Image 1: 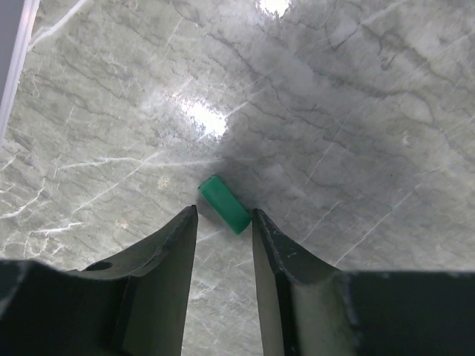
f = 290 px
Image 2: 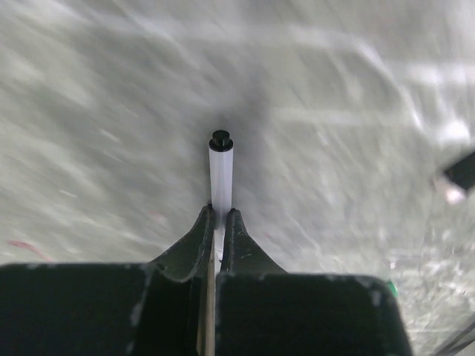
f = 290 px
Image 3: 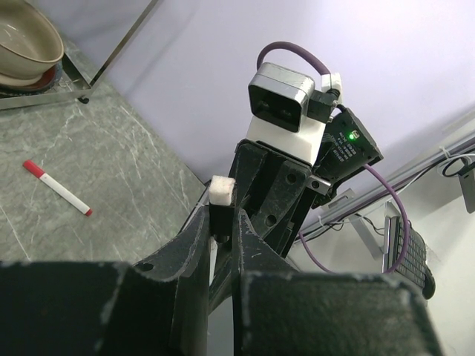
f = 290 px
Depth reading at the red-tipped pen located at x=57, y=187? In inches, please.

17.9 inches from the camera.

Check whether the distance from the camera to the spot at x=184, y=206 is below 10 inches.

no

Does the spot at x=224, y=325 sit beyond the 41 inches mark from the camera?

no

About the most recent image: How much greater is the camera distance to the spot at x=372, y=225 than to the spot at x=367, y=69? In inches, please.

My estimate is 6.1 inches.

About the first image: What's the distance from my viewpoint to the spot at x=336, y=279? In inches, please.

1.4 inches or so.

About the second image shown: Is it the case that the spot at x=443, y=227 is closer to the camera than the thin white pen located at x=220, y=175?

no

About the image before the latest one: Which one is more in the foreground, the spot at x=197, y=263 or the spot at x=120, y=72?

That would be the spot at x=197, y=263.

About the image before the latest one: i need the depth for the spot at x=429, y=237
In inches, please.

The camera is 7.5 inches from the spot at x=429, y=237.

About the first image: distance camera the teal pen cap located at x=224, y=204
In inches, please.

Approximately 5.8 inches.

